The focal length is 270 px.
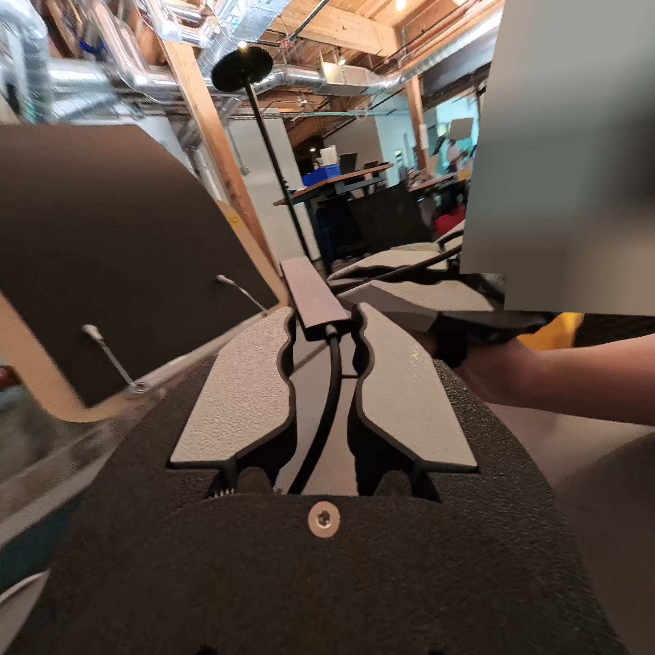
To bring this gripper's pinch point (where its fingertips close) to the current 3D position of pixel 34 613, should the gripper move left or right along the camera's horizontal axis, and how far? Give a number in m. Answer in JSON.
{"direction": "left", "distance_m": 0.043}

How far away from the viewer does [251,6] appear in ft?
7.271

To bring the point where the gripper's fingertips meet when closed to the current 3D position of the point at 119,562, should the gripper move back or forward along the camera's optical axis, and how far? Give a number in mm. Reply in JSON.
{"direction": "back", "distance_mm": 100}

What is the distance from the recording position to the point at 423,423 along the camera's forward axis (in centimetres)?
7.2

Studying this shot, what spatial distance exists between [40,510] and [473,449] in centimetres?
59.6

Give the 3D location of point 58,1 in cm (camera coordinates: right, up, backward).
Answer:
(-243.2, 294.7, -248.5)

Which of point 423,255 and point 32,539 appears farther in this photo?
point 32,539

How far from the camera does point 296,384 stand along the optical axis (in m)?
0.493

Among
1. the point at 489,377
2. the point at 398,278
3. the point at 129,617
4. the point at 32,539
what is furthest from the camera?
the point at 32,539

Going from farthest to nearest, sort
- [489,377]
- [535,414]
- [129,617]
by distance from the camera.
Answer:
1. [535,414]
2. [489,377]
3. [129,617]

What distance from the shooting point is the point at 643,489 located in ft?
0.682

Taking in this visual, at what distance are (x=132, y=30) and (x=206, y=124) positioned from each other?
41.72 inches

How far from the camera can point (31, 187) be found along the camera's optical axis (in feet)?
1.149

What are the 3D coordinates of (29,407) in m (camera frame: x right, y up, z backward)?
(-3.563, -0.962, -3.290)

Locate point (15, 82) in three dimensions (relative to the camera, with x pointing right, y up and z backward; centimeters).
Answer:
(-244.2, 191.7, -214.9)

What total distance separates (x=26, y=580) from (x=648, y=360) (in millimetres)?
610

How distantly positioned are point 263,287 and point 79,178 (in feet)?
0.949

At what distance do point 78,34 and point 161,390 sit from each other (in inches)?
148.99

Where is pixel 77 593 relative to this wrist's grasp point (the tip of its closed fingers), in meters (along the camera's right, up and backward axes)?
(-0.038, -0.051, 0.101)

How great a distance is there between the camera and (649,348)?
212mm

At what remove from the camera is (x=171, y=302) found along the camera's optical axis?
14.93 inches

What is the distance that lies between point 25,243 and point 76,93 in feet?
11.941

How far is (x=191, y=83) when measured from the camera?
8.285 feet

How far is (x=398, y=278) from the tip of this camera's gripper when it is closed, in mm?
60

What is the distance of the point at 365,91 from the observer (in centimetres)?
497.2

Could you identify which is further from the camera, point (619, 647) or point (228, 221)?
point (228, 221)
